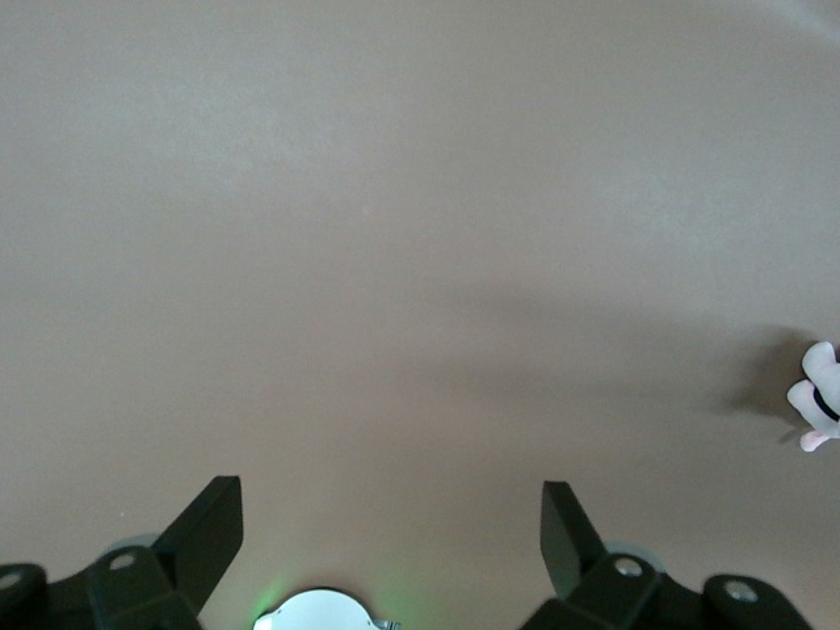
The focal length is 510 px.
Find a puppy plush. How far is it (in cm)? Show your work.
Position in the image: (815, 397)
Endpoints: (813, 345), (813, 449)
Size in the image = 449 − 345 = 104 px
Physical size ≈ 13.1 cm
Depth = focal length × physical size ÷ size in the image = 510 × 13.1 ÷ 104 = 64.2 cm
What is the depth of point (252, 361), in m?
0.621
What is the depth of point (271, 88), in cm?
55.1
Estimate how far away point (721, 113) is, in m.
0.571
